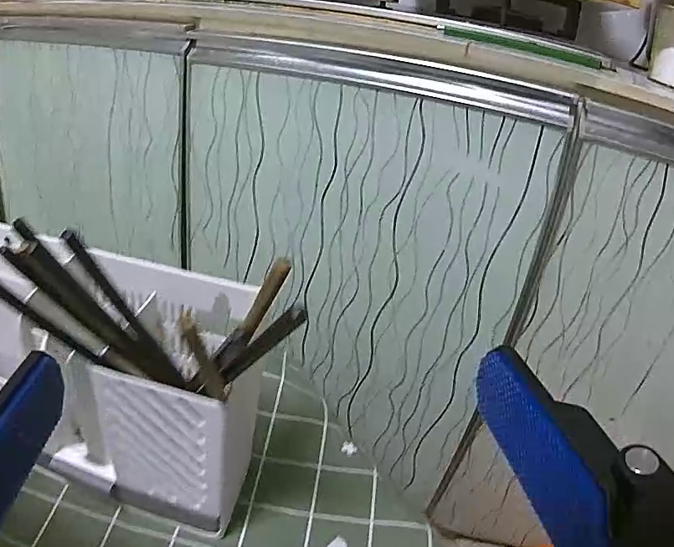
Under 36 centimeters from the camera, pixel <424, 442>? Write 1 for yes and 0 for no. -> 0
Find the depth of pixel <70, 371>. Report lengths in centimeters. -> approx. 27.3 centimeters
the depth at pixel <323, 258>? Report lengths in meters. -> approx. 0.628 meters
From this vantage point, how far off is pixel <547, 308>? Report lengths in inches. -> approx. 20.9 inches
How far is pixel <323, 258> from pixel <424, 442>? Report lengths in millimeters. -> approx. 309 millimeters
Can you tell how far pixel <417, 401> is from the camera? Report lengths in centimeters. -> approx. 67.4 centimeters
